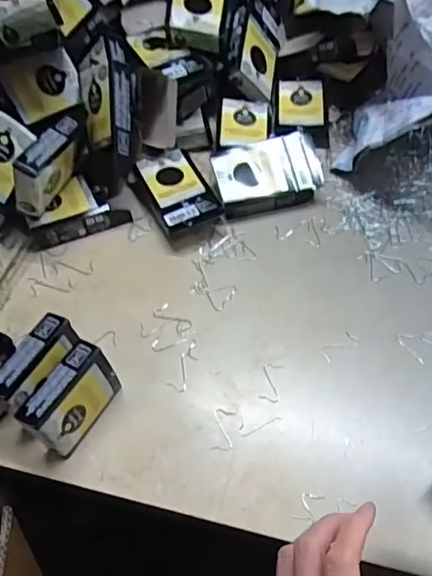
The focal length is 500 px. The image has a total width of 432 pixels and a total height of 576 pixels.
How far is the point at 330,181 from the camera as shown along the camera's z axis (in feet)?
1.76

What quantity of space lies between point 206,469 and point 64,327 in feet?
0.48

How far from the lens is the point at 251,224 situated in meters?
0.52

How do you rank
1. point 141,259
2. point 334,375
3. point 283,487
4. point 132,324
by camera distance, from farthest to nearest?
point 141,259
point 132,324
point 334,375
point 283,487

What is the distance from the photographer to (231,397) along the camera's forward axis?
0.40 meters

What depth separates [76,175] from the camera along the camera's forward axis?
540 mm

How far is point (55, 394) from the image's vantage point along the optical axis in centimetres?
35.7

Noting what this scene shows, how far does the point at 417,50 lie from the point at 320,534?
1.444 feet

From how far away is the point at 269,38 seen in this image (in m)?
0.62

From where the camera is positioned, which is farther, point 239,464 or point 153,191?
point 153,191

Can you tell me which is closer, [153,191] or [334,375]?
[334,375]

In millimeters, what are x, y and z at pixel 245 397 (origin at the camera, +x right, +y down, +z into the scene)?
(24, 88, 400)

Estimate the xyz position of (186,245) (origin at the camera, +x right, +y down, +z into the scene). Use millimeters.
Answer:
(-22, -32, 508)

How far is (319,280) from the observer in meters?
0.47

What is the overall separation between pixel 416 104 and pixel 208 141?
0.20m

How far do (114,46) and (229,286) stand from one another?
0.778 ft

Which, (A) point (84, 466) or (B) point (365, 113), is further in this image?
(B) point (365, 113)

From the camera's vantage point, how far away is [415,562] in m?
0.30

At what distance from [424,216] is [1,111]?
38.6 centimetres

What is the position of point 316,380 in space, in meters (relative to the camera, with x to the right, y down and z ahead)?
(0.083, 0.076, 0.403)

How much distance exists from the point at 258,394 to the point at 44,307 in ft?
0.68

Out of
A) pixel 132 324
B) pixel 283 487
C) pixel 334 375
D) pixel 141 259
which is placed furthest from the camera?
pixel 141 259

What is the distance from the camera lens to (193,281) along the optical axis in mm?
481
